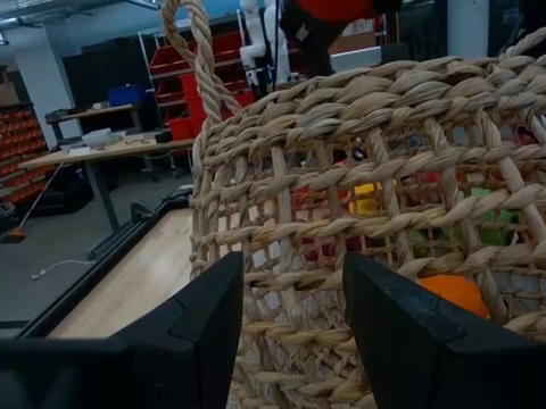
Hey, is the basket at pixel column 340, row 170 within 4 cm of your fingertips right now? No.
